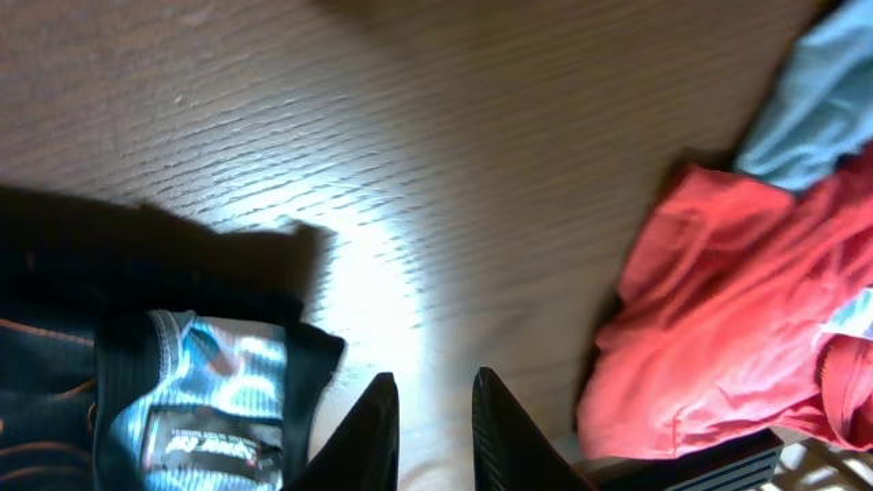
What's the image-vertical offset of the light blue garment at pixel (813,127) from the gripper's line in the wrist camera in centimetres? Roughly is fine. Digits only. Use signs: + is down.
-4
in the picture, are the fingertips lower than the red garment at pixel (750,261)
yes
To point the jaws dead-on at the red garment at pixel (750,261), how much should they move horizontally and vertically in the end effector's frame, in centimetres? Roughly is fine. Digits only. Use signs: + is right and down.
[15, 2]
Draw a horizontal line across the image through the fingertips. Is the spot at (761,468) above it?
no
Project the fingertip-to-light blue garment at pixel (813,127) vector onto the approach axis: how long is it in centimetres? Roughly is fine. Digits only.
12
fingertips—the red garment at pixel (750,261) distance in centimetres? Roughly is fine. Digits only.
19
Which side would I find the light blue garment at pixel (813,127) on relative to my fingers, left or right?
right
